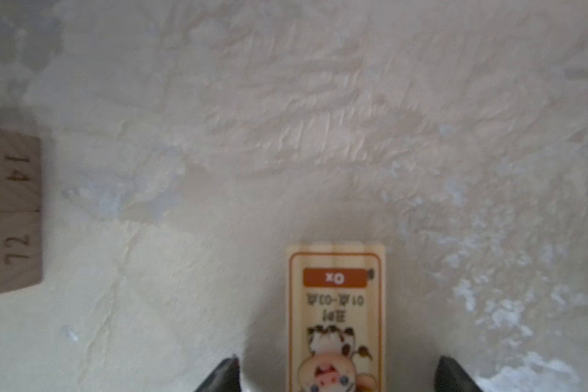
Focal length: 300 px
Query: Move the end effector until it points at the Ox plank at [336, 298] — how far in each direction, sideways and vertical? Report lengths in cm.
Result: right 0.1 cm / up 2.7 cm
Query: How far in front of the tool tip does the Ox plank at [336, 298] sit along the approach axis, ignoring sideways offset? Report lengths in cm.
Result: approximately 0.5 cm
